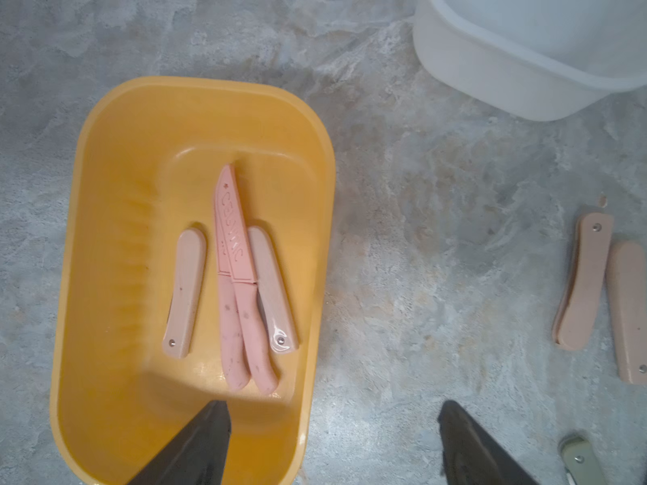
Robot self-check: advance 5.7 centimetres in gripper direction; still short of the yellow storage box near (93, 273)? yes
To center the gripper's aim on the white box near (500, 84), which vertical direction in the camera picture? up
After going 12 centimetres forward, am I still short of the white box near (500, 84)? yes
sideways move needed to align with the yellow storage box near (93, 273) in cm? Roughly is fine. Say it as you would aloud. seventeen centimetres to the left
Which side would I find the white box near (500, 84) on relative to my fingers, left or right? right
